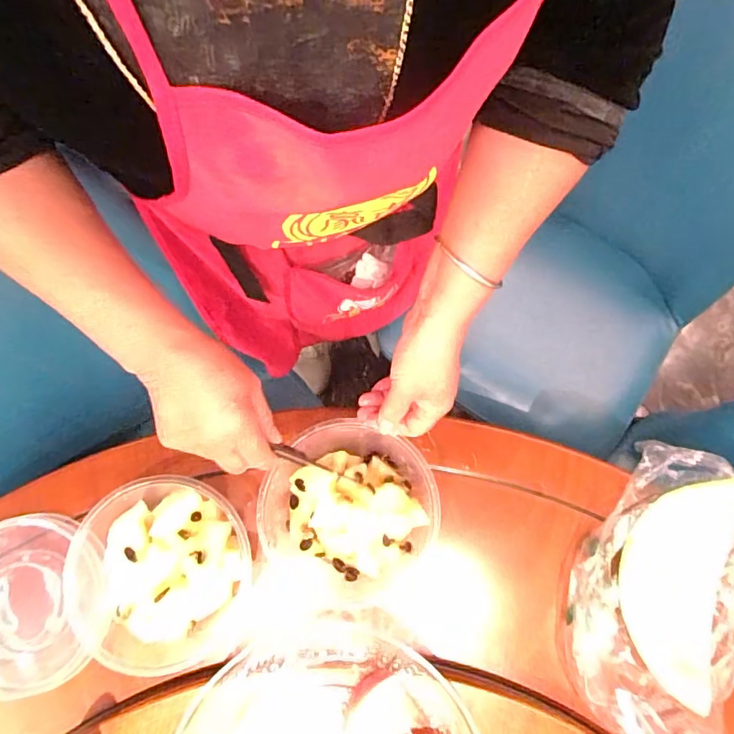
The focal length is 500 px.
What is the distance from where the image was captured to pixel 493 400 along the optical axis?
33.02 inches

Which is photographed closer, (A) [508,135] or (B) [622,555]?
(A) [508,135]

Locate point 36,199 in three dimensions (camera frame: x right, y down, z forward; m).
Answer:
(-0.210, -0.106, 0.319)

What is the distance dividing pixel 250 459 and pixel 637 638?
0.40 meters

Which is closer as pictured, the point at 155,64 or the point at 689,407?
the point at 155,64

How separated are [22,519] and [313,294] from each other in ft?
1.30

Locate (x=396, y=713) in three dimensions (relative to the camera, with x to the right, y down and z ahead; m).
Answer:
(0.027, 0.319, 0.462)

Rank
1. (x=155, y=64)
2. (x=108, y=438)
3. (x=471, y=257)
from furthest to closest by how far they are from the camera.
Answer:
1. (x=108, y=438)
2. (x=471, y=257)
3. (x=155, y=64)

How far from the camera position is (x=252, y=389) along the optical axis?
0.41 meters

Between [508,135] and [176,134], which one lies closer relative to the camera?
[176,134]

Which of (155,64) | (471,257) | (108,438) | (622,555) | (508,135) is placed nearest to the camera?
(155,64)

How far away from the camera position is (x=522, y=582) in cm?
52.0

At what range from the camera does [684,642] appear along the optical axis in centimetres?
45.4

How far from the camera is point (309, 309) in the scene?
654 mm

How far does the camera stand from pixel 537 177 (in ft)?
1.17

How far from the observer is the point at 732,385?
128.6 centimetres

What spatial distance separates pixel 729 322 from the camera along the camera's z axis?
128.8 centimetres

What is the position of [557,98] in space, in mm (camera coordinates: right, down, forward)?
(125, -176, 329)

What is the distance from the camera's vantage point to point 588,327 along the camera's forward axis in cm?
83.6

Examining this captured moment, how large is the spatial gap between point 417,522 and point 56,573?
1.236ft

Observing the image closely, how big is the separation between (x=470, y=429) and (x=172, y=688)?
1.281 ft

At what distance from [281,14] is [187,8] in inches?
1.35

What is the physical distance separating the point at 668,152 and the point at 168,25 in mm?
732
